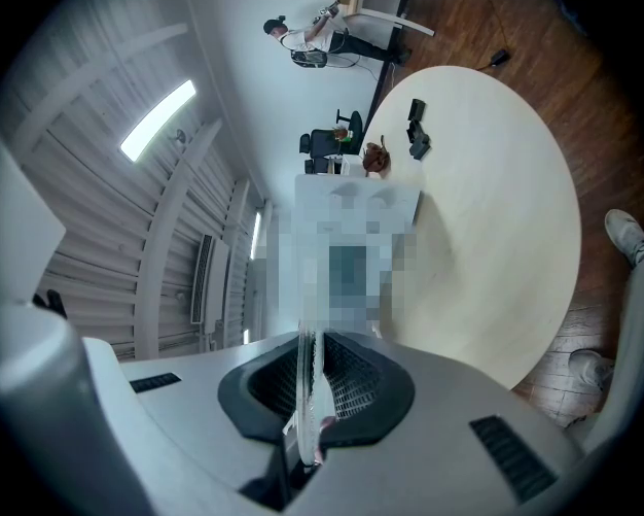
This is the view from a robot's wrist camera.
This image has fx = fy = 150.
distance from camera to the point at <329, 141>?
around 1.96 m
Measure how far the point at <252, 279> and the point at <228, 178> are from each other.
around 2.61 m
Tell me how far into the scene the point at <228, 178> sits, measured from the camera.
around 3.04 m
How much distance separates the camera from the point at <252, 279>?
around 3.98 m
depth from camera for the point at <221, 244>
around 2.57 m
